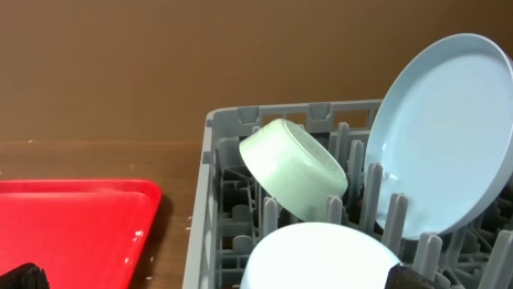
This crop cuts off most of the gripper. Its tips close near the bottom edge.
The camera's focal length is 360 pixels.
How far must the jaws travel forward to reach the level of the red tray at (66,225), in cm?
28.4 centimetres
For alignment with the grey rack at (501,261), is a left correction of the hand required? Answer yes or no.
no
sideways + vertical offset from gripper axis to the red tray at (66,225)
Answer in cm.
left 18.1 centimetres, down 19.1 centimetres
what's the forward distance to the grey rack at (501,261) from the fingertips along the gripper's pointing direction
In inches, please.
4.9 inches
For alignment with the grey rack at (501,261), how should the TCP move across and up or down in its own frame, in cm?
right 20.2 centimetres, down 10.4 centimetres
